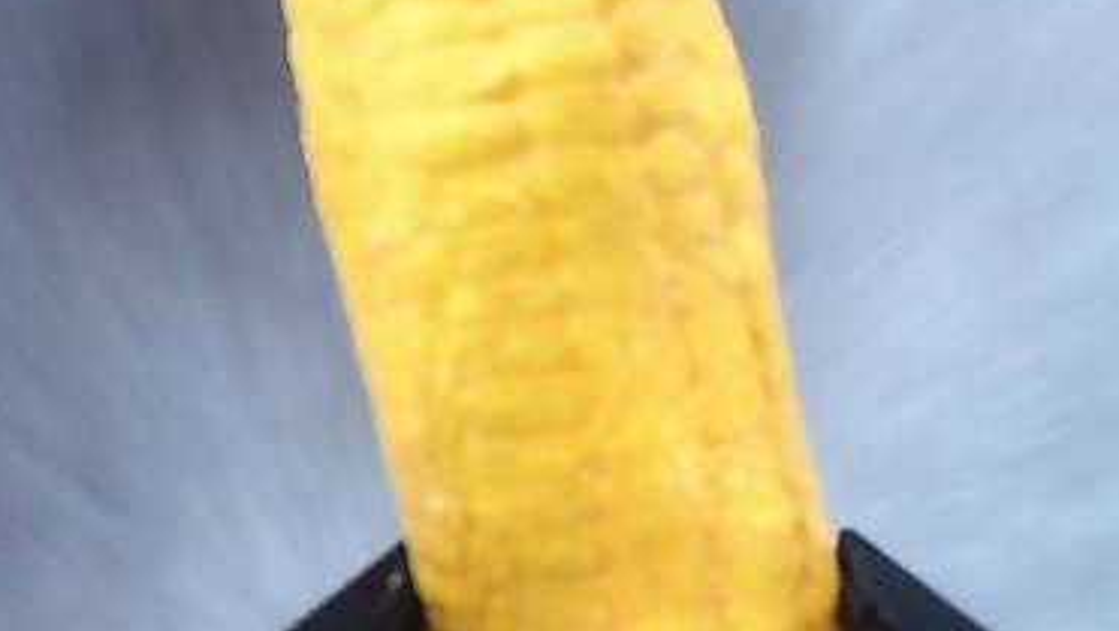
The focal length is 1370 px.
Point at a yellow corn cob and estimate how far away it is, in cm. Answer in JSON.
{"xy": [523, 89], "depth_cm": 11.0}
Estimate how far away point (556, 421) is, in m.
0.112
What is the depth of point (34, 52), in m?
0.190
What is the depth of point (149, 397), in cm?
19.7
